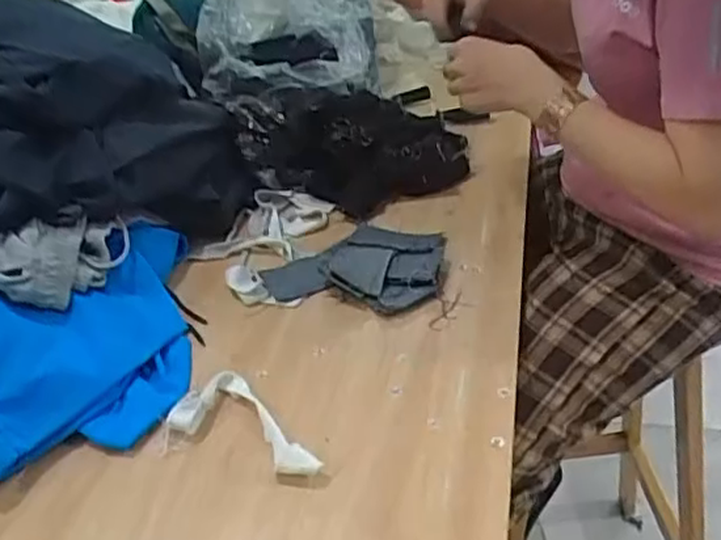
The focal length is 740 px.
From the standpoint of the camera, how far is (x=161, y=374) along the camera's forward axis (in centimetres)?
75.3

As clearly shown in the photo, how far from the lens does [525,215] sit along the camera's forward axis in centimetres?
93.9

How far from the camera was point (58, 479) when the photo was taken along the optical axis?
65.3 centimetres

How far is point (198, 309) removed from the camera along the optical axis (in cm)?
83.2

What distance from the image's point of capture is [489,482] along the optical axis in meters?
0.61

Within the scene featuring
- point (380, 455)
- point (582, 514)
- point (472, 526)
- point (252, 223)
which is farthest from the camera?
point (582, 514)

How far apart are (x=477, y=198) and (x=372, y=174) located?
0.15m

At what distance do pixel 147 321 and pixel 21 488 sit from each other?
20.8 cm

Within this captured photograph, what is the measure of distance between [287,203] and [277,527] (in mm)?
497

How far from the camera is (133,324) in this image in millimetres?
777

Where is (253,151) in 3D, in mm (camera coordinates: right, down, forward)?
(-145, -161, 1005)

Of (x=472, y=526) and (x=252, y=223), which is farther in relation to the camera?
(x=252, y=223)

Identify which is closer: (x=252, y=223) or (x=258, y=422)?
(x=258, y=422)

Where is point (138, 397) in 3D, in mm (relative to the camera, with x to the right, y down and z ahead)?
(-216, 124, 722)

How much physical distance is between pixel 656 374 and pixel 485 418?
0.22 meters

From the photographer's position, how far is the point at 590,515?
4.937 feet

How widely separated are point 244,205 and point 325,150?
132 mm

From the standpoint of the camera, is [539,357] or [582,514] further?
[582,514]

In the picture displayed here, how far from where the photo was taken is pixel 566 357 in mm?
746

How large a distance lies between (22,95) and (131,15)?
0.60 m

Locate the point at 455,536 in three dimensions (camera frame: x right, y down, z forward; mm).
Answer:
(74, 206, 573)

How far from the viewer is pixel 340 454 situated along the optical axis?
2.128ft

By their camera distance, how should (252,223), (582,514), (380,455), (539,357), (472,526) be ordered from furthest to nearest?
1. (582,514)
2. (252,223)
3. (539,357)
4. (380,455)
5. (472,526)
